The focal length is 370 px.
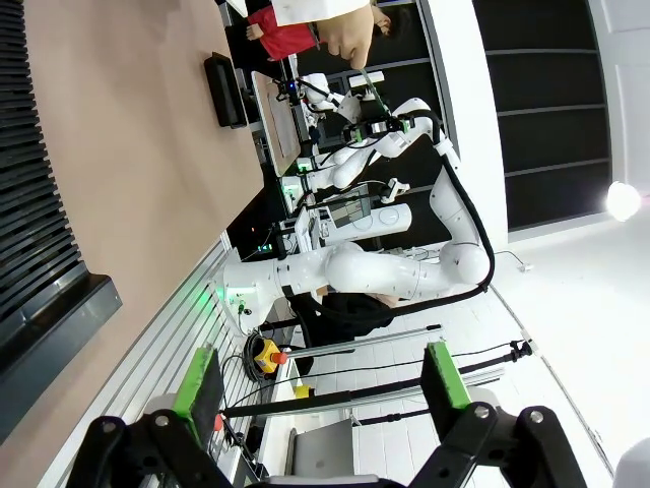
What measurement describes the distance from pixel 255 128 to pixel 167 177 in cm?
150.9

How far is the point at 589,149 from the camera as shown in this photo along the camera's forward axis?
442.4 centimetres

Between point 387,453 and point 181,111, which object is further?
point 387,453

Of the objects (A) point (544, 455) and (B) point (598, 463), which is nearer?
(A) point (544, 455)

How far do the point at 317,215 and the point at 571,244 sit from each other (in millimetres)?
3863

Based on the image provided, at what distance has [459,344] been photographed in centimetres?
355.6

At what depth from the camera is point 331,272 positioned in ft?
3.10

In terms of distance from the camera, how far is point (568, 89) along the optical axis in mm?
4112

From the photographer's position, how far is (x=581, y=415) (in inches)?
84.83

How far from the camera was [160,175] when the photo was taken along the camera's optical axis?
491mm

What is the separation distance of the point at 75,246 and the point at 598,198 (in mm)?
6472

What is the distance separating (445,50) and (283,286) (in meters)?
4.11

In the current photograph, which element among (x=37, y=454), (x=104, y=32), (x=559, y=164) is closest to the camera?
(x=37, y=454)

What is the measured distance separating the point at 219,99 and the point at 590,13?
5918 millimetres

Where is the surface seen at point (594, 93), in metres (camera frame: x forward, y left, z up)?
(4.067, -4.039, 2.335)

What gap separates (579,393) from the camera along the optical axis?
2.37 metres

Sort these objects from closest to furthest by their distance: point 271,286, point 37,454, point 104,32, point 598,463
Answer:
point 37,454
point 104,32
point 271,286
point 598,463

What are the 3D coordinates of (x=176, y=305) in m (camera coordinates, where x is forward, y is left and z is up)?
(0.739, 0.317, -0.120)

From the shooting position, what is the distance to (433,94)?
4.30m

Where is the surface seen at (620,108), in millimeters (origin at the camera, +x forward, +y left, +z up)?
(3830, -4333, 2067)

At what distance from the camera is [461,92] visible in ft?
13.29

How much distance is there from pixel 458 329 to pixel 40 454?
4.00 m

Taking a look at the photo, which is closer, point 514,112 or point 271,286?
point 271,286
